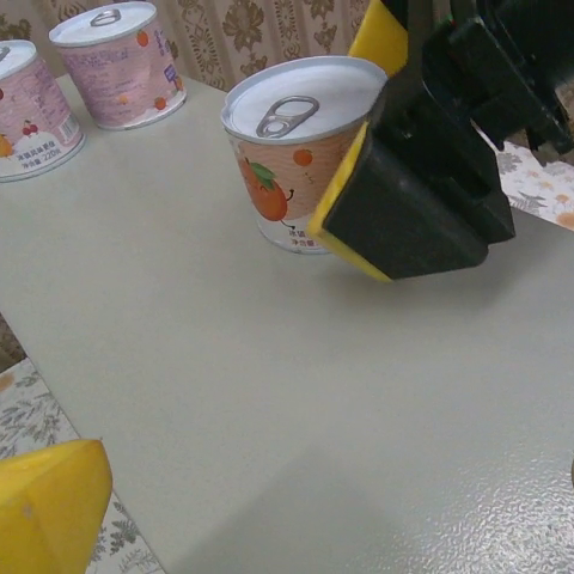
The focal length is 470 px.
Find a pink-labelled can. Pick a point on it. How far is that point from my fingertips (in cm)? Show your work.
Where the fingertips would meet: at (340, 458), depth ≈ 9.4 cm
Pink-labelled can: at (114, 48), depth ≈ 30.4 cm
Forward = object depth - fingertip depth = 30.4 - 9.4 = 21.0 cm
Right of the fingertips ≈ -14.5 cm
Down from the fingertips ≈ -19.2 cm
Straight-line distance = sqrt(forward^2 + right^2 + down^2) = sqrt(21.0^2 + (-14.5)^2 + (-19.2)^2) = 31.9 cm
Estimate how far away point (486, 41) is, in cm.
12.8
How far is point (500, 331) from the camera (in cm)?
18.0
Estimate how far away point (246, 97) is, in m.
0.211
